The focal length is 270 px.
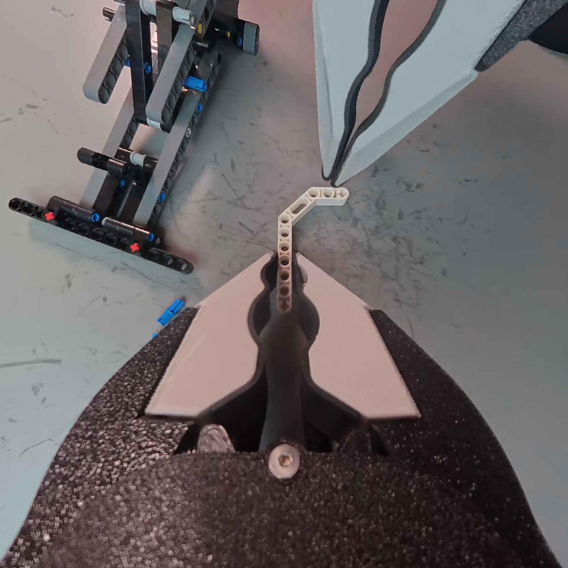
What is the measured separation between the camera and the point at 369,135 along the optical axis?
0.112 meters

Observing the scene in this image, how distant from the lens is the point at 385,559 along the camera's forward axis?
0.040m

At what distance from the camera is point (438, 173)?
166 mm

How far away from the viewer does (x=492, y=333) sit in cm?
14.5

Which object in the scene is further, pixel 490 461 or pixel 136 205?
pixel 136 205

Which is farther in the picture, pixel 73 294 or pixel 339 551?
pixel 73 294

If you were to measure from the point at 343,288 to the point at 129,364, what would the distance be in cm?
7.5

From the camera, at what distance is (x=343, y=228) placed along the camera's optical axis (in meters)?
0.159

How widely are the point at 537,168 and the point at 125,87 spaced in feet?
0.866

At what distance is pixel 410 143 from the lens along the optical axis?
0.171 m

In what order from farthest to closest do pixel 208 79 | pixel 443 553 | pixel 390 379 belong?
pixel 208 79 → pixel 390 379 → pixel 443 553

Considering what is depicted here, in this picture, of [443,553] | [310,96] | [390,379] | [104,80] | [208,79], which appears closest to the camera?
[443,553]

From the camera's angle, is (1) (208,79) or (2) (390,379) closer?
(2) (390,379)

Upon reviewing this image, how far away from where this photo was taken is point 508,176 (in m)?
0.165

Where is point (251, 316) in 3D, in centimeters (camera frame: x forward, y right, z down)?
(9.3, -1.1, 1.1)

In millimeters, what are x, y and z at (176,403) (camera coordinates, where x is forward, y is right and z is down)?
(66, -26, 29)

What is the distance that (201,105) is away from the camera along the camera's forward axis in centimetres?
16.0

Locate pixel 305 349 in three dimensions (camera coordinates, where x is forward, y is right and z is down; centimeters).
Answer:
(14.4, 1.2, 3.5)

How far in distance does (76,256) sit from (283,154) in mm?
132

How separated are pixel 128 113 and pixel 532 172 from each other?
0.790 feet

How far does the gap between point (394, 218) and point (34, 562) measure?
17.6cm

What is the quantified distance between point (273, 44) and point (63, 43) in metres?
0.140

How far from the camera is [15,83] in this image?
17.9 cm
